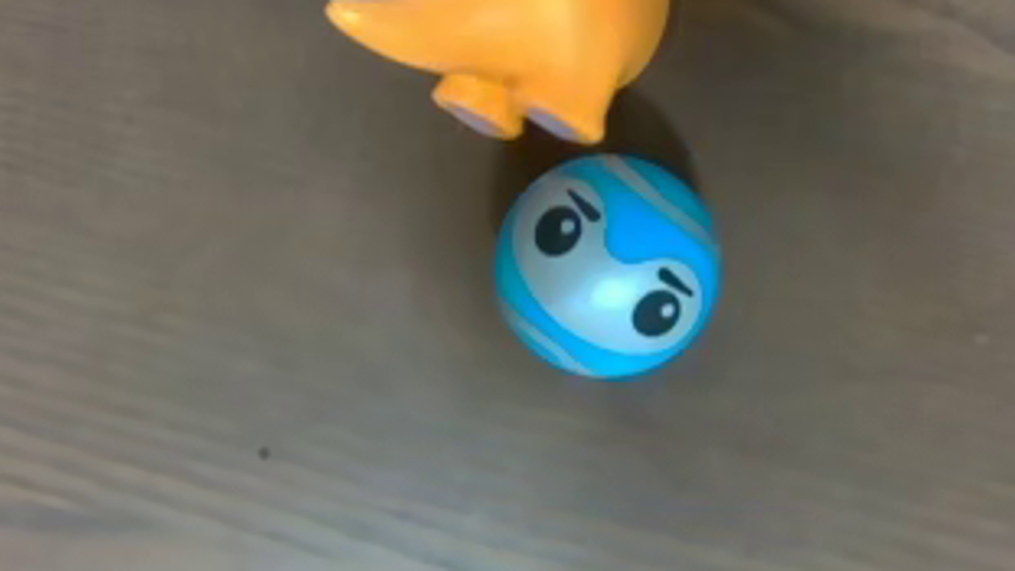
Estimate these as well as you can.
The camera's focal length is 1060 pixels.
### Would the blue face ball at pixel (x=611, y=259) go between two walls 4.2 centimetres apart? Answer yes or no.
No

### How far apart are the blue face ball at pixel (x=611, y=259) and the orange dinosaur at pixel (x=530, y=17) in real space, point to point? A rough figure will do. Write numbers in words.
Six centimetres

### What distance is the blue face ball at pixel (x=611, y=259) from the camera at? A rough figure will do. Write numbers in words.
Twenty-five centimetres

